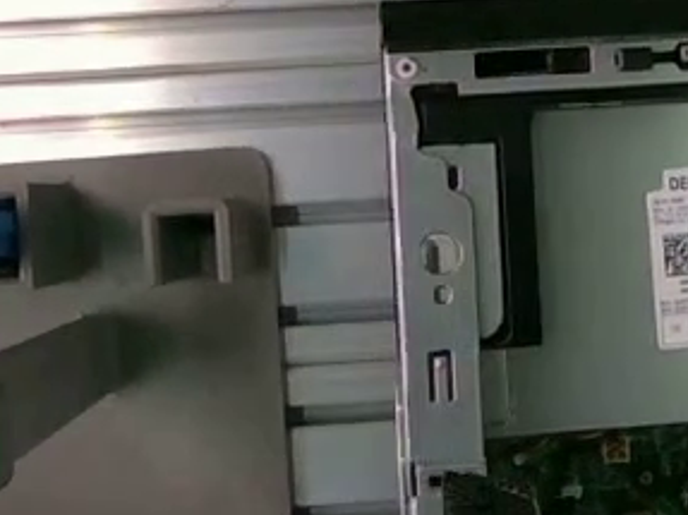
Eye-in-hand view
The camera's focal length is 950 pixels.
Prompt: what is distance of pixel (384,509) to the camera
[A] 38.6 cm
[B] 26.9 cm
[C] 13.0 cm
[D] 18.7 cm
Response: [A] 38.6 cm

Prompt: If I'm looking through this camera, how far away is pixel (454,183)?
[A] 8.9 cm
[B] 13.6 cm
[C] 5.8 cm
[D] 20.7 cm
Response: [D] 20.7 cm

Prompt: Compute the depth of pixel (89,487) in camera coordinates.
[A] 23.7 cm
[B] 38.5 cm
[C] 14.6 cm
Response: [B] 38.5 cm

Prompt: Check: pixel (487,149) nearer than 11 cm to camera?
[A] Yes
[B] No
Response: [B] No

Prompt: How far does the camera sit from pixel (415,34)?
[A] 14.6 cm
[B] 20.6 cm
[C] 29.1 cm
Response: [B] 20.6 cm

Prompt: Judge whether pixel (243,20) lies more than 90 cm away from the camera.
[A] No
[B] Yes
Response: [A] No

